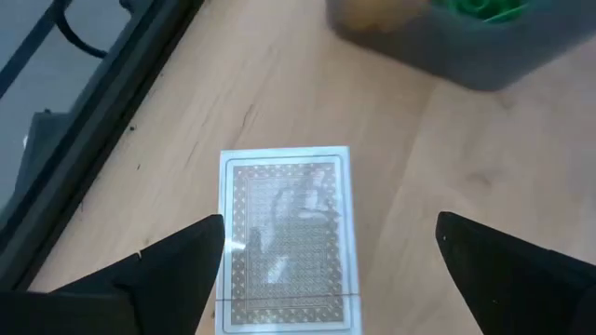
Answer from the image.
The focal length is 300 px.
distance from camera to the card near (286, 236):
5.6 in
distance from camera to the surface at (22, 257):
5.8 in
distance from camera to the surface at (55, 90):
6.7 in
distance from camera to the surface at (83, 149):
6.1 in
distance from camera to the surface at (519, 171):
6.5 in
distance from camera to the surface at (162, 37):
6.9 in
